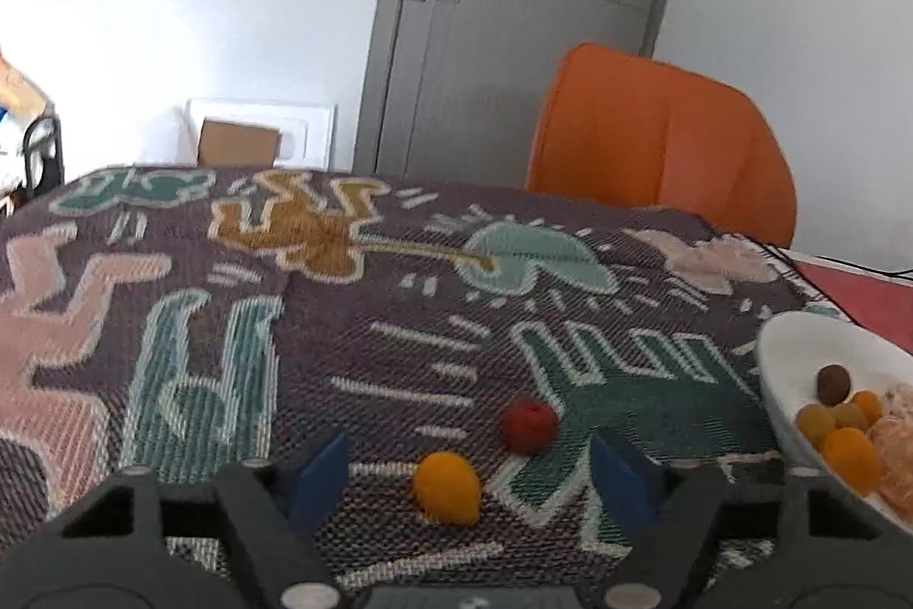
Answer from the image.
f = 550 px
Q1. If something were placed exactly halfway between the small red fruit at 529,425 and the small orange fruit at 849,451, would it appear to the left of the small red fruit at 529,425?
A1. No

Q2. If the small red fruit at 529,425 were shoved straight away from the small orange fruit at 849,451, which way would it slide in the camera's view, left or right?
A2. Left

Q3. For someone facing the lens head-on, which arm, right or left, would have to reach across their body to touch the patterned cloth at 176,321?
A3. Left

